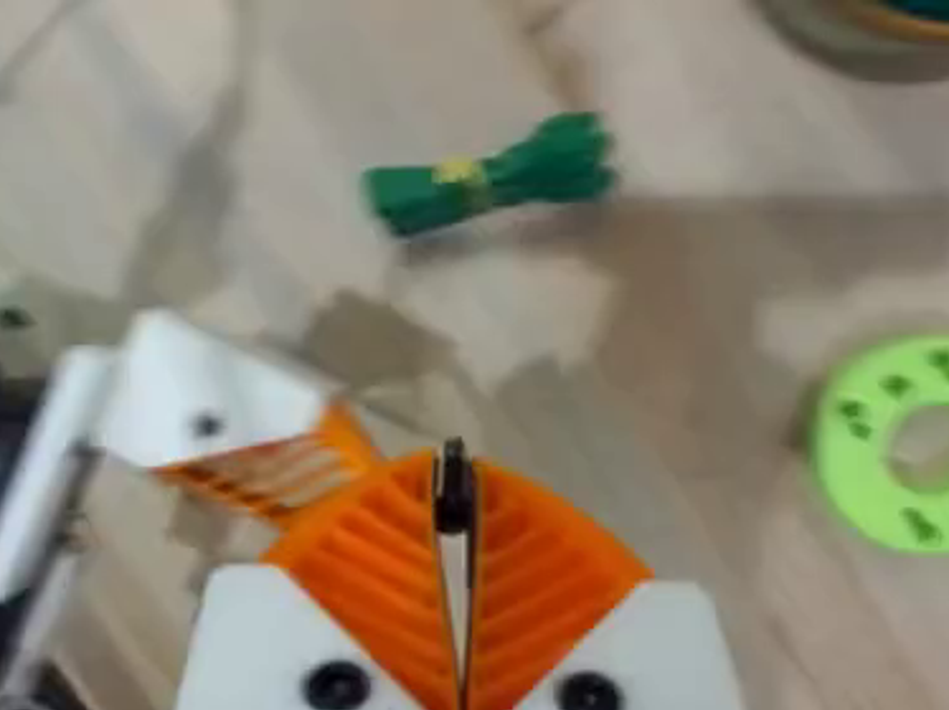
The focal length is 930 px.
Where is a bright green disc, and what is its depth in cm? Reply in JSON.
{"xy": [919, 371], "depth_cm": 35.6}
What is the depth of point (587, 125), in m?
0.361
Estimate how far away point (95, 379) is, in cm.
23.2
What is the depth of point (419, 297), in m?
0.402
